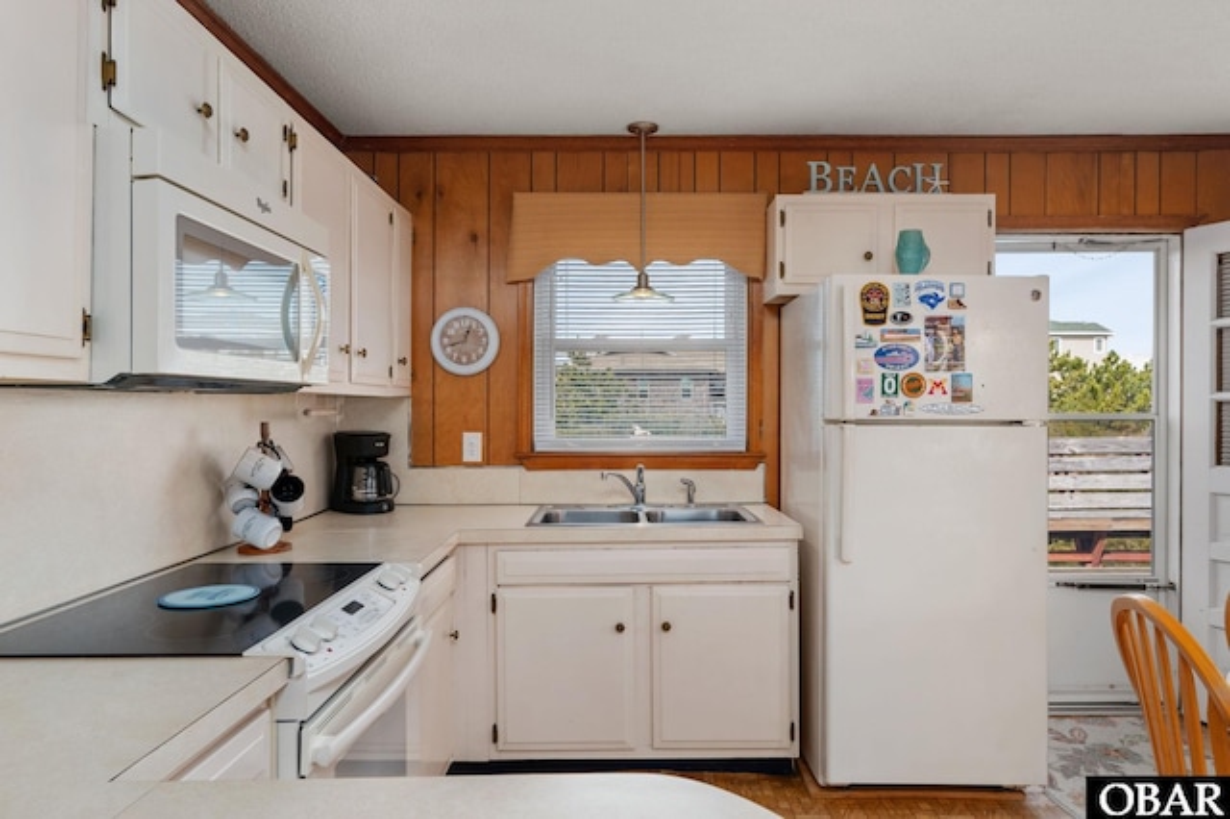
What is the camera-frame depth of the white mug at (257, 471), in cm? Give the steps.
Opposite edges: (239, 459), (276, 480)
Actual span across the line of sight ≈ 12.3 cm
Span in the image = √((276 - 239)² + (480 - 459)²) = 43 px
Focal length ≈ 720 px
Depth = focal length × actual span / span in the image = 720 × 12.3 / 43 = 206.0 cm
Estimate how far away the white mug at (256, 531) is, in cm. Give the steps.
Opposite edges: (230, 528), (283, 529)
Actual span across the line of sight ≈ 14.8 cm
Span in the image = √((283 - 230)² + (529 - 528)²) = 53 px
Depth = focal length × actual span / span in the image = 720 × 14.8 / 53 = 201.1 cm
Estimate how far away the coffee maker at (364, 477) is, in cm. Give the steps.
Opposite edges: (364, 430), (364, 514)
Actual span across the line of sight ≈ 32.5 cm
Span in the image = 514 - 430 = 84 px
Depth = focal length × actual span / span in the image = 720 × 32.5 / 84 = 278.6 cm
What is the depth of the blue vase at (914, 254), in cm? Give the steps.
Opposite edges: (912, 228), (912, 275)
Actual span across the line of sight ≈ 16.9 cm
Span in the image = 275 - 228 = 47 px
Depth = focal length × actual span / span in the image = 720 × 16.9 / 47 = 258.9 cm
